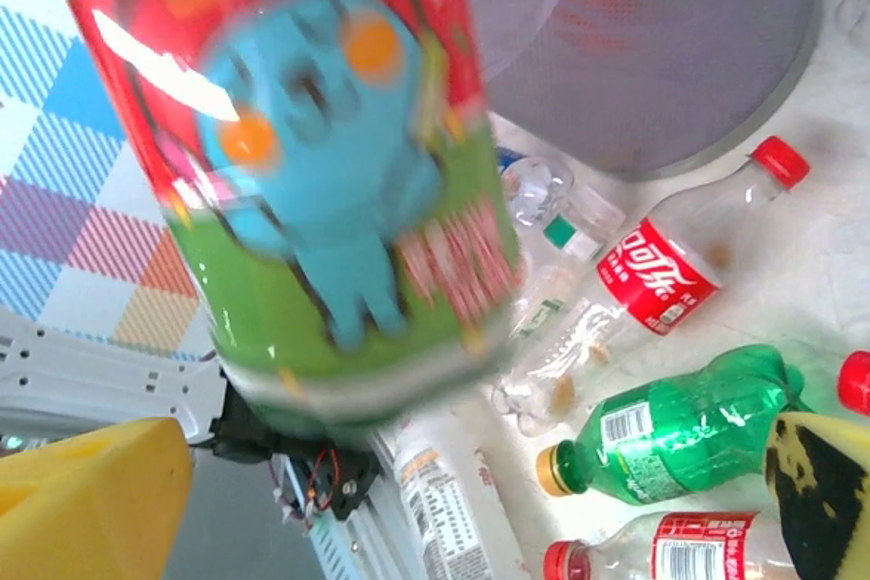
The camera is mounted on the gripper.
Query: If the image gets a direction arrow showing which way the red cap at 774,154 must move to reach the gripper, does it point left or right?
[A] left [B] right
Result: [A] left
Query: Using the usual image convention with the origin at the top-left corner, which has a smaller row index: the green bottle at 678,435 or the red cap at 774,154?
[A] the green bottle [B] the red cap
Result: [B] the red cap
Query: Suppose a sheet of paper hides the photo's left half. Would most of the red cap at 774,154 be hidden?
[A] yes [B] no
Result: [B] no
